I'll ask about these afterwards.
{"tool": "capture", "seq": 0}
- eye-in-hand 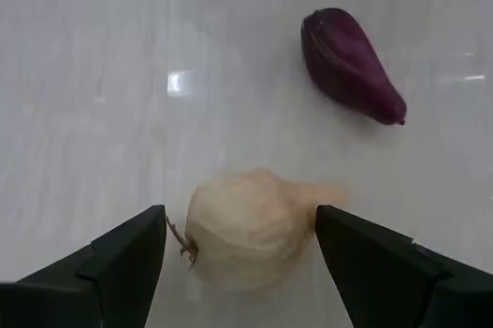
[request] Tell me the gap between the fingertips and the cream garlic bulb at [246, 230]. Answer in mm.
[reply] 12 mm.
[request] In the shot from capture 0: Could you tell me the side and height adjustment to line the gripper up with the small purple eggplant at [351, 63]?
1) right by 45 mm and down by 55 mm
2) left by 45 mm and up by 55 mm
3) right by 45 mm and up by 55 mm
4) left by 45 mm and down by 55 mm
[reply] 3
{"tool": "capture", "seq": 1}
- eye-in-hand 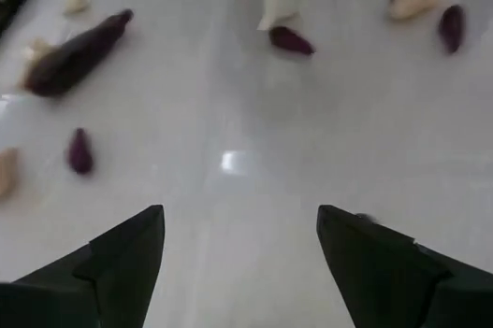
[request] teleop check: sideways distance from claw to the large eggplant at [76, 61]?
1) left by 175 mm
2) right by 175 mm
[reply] 1
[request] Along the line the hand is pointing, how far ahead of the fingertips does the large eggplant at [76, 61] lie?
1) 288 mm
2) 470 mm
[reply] 1
